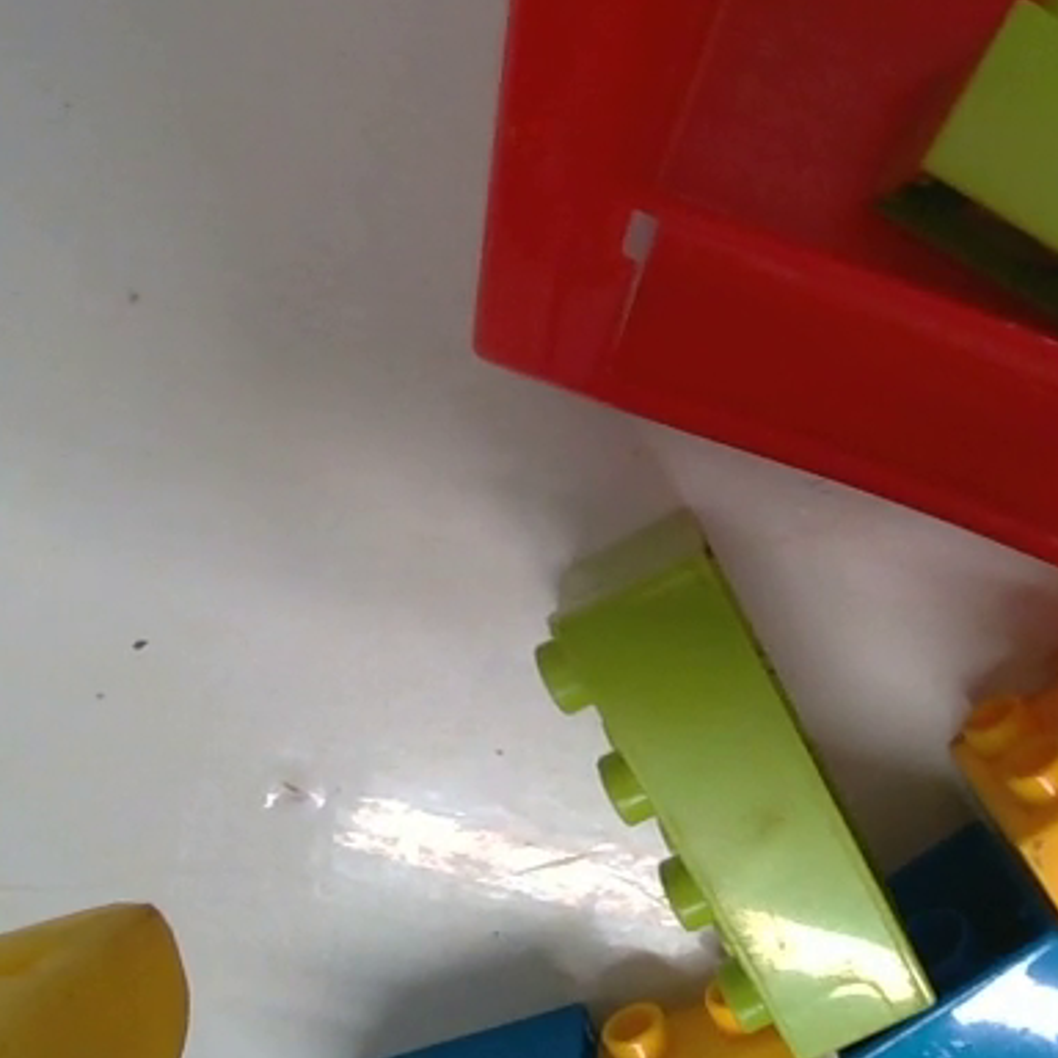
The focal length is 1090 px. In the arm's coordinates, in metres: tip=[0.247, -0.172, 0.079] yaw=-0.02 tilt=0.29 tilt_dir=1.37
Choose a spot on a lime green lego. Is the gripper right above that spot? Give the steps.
Lime green lego: at (739, 792)
Where the gripper would land: (645, 809)
Error right in the image ≈ 0.011 m
Error up in the image ≈ 0.001 m
Image right, in the arm's axes = (cos(yaw), sin(yaw)) = (cos(-0.02), sin(-0.02)) = (1.000, -0.020)
Image up, in the arm's axes = (-sin(yaw), cos(yaw)) = (0.020, 1.000)
Move = error right · image right + error up · image up = 0.011 · (1.000, -0.020) + 0.001 · (0.020, 1.000) = (0.011, 0.001) m
New position = tip + move = (0.247, -0.172) + (0.011, 0.001) = (0.258, -0.171) m
Distance to move = √(0.011² + 0.001²) = 0.011 m
Lined up (within 0.02 m)? 0.011 < 0.02, so yes
